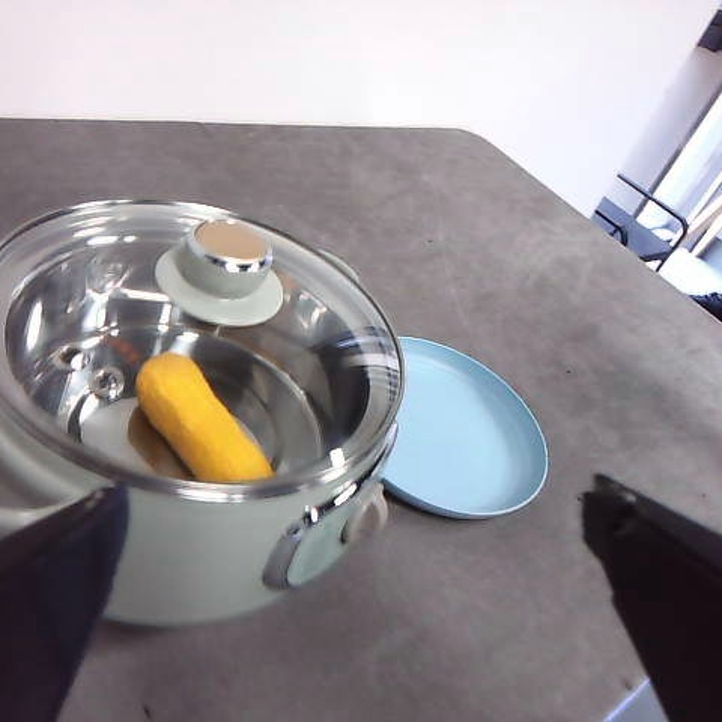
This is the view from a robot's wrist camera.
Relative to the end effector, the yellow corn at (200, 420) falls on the left.
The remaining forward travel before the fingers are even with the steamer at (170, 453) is 266 millimeters.
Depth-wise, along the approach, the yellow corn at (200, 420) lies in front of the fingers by 258 millimeters.
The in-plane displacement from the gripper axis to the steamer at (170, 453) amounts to 119 millimeters to the left and 132 millimeters down.
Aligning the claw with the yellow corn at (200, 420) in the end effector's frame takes 96 millimeters to the left and 105 millimeters down.
